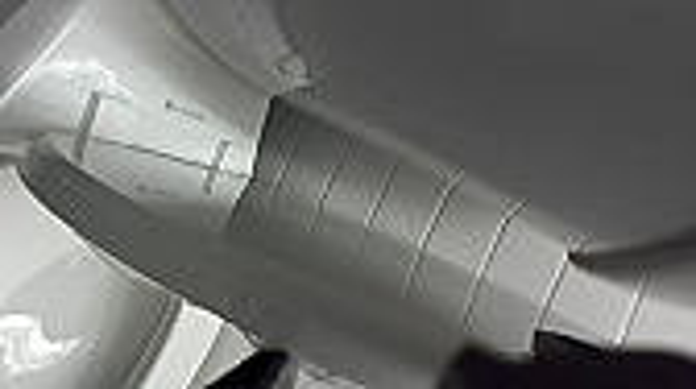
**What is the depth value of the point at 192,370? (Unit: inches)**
17.4in.

